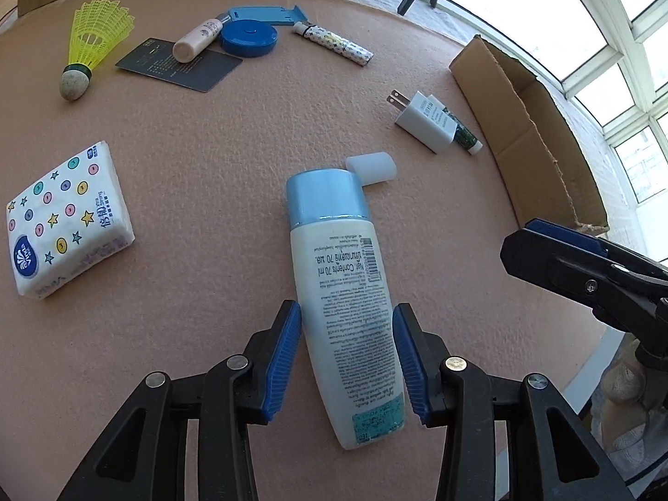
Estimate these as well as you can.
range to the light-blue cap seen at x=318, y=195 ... 13.8 cm
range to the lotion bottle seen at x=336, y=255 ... 13.0 cm
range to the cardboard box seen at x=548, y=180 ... 20.7 cm
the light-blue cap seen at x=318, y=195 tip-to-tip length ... 4.0 cm
